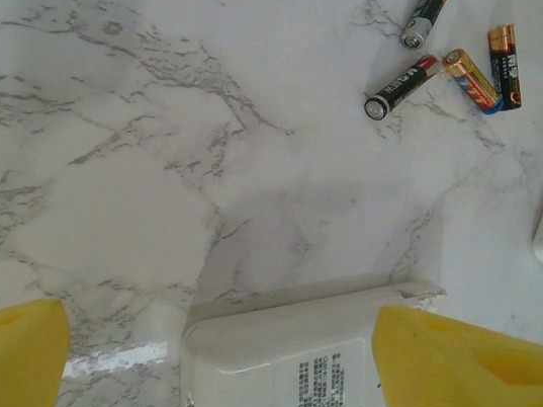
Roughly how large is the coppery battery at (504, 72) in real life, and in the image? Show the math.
True size: about 4.2 cm
Edge pixels: (500, 26), (508, 109)
Size in pixels = sqrt((508 - 500)^2 + (109 - 26)^2) = 83 px
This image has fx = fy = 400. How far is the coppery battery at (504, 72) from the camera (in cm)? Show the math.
Depth = focal length * true size / size in pixels = 400 * 4.2 / 83 = 20.2 cm
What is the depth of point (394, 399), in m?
0.084
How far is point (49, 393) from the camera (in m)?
0.087
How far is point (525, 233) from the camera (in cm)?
23.6
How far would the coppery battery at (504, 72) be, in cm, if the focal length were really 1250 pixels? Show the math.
Depth = focal length * true size / size in pixels = 1250 * 4.2 / 83 = 63.3 cm
